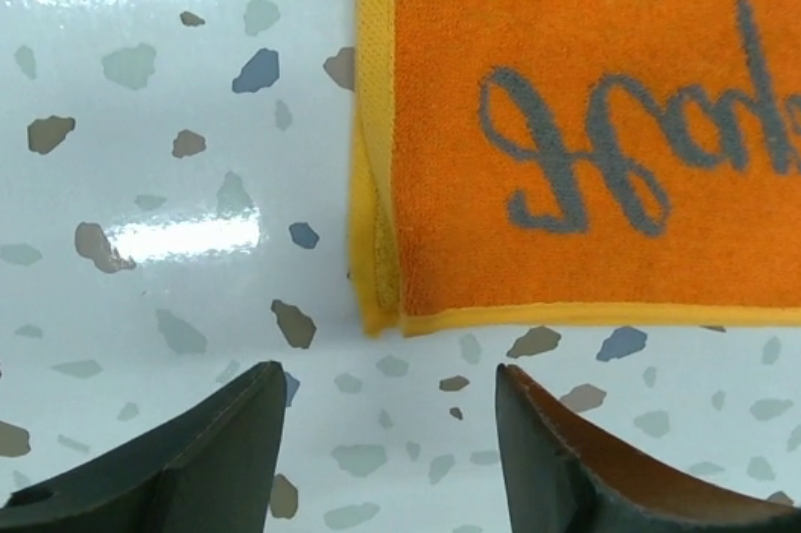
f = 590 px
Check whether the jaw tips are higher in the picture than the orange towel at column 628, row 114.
no

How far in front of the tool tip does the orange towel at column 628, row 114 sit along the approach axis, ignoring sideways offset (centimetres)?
7.3

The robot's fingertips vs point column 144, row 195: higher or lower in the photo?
lower

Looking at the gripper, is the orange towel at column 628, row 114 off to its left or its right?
right

